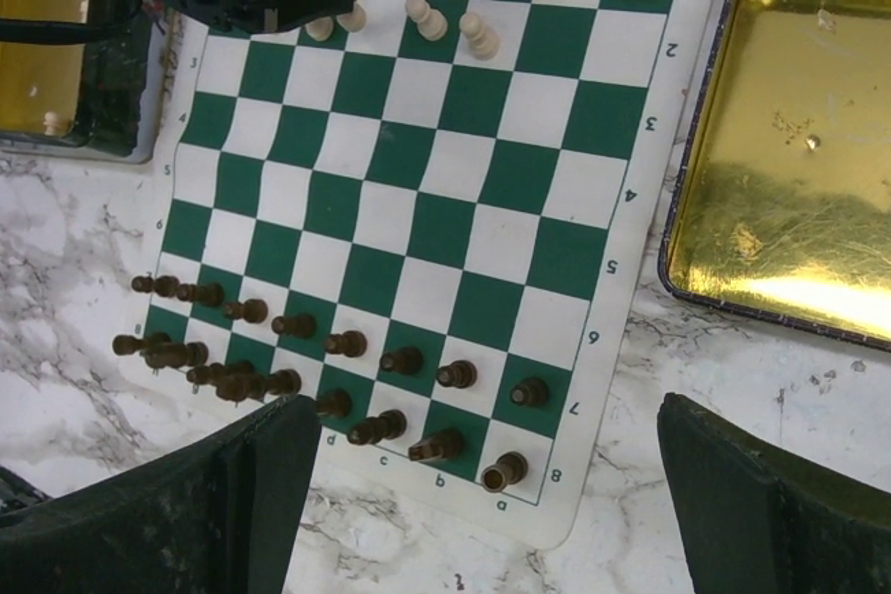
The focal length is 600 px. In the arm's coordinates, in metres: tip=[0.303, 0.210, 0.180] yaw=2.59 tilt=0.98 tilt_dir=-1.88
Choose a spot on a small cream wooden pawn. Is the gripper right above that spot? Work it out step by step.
Small cream wooden pawn: at (479, 34)
Where the gripper would land: (603, 389)
Error right in the picture ≈ -0.057 m
Error up in the picture ≈ 0.187 m
Picture right, in the arm's axes = (cos(yaw), sin(yaw)) = (cos(2.59), sin(2.59)) = (-0.852, 0.524)
Picture up, in the arm's axes = (-sin(yaw), cos(yaw)) = (-0.524, -0.852)
Move = error right × picture right + error up × picture up = -0.057 × (-0.852, 0.524) + 0.187 × (-0.524, -0.852) = (-0.049, -0.189) m
Target = tip + move = (0.303, 0.210) + (-0.049, -0.189) = (0.254, 0.021) m
Length of the move = √((-0.049)² + (-0.189)²) = 0.195 m
Lined up (within 0.02 m)? 0.195 ≥ 0.02, so no
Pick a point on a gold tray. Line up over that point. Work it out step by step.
Gold tray: at (875, 222)
Where the gripper would land: (603, 389)
Error right in the picture ≈ 0.124 m
Error up in the picture ≈ 0.074 m
Picture right, in the arm's axes = (cos(yaw), sin(yaw)) = (cos(2.59), sin(2.59)) = (-0.852, 0.524)
Picture up, in the arm's axes = (-sin(yaw), cos(yaw)) = (-0.524, -0.852)
Move = error right × picture right + error up × picture up = 0.124 × (-0.852, 0.524) + 0.074 × (-0.524, -0.852) = (-0.144, 0.002) m
Target = tip + move = (0.303, 0.210) + (-0.144, 0.002) = (0.159, 0.212) m
Length of the move = √((-0.144)² + 0.002²) = 0.144 m
Lined up before the move (within 0.02 m)? 0.144 ≥ 0.02, so no
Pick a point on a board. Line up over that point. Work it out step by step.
Board: at (407, 188)
Where the gripper would land: (603, 389)
Error right in the picture ≈ -0.109 m
Error up in the picture ≈ 0.115 m
Picture right, in the arm's axes = (cos(yaw), sin(yaw)) = (cos(2.59), sin(2.59)) = (-0.852, 0.524)
Picture up, in the arm's axes = (-sin(yaw), cos(yaw)) = (-0.524, -0.852)
Move = error right × picture right + error up × picture up = -0.109 × (-0.852, 0.524) + 0.115 × (-0.524, -0.852) = (0.033, -0.155) m
Target = tip + move = (0.303, 0.210) + (0.033, -0.155) = (0.336, 0.055) m
Length of the move = √(0.033² + (-0.155)²) = 0.158 m
Lined up before the move (within 0.02 m)? 0.158 ≥ 0.02, so no
